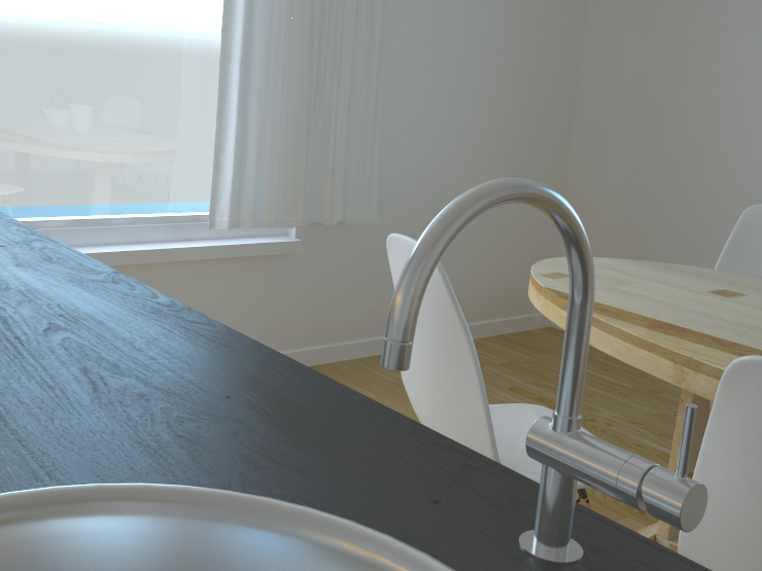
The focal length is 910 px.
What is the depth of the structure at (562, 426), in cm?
44.6
